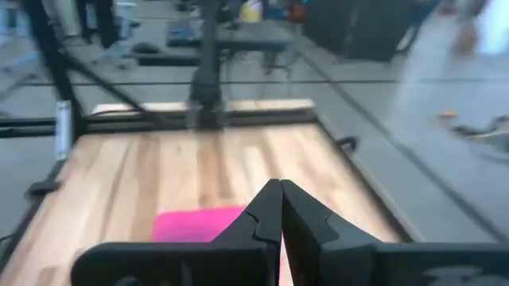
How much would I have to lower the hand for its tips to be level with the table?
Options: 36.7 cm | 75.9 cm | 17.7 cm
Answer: 36.7 cm
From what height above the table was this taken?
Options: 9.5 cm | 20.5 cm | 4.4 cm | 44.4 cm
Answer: 44.4 cm
